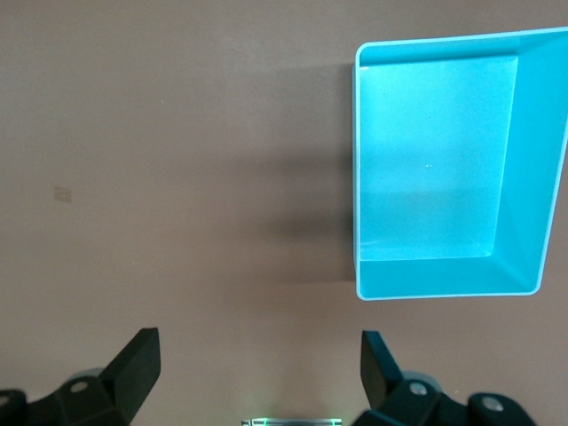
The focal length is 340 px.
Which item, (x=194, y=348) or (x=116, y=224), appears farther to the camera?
(x=194, y=348)

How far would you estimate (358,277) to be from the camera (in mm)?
479

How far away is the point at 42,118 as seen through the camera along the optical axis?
20.04 inches

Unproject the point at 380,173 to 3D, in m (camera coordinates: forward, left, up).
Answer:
(0.514, -0.141, 0.061)

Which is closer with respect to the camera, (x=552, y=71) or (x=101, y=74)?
(x=552, y=71)

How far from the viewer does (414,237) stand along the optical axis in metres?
0.54

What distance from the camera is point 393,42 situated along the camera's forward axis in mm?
376

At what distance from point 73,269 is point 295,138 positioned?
0.44 metres

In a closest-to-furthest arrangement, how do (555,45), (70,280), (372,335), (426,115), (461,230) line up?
1. (372,335)
2. (555,45)
3. (426,115)
4. (461,230)
5. (70,280)

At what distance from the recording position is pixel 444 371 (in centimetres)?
60.6

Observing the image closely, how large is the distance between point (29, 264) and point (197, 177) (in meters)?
0.34

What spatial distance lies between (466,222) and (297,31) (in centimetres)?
37.6

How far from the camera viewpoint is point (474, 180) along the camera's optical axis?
51.1cm

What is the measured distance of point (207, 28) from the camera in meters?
0.46

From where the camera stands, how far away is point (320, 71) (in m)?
0.47

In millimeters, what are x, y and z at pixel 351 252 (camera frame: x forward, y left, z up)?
(549, -105, -61)

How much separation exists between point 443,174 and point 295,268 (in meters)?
0.27

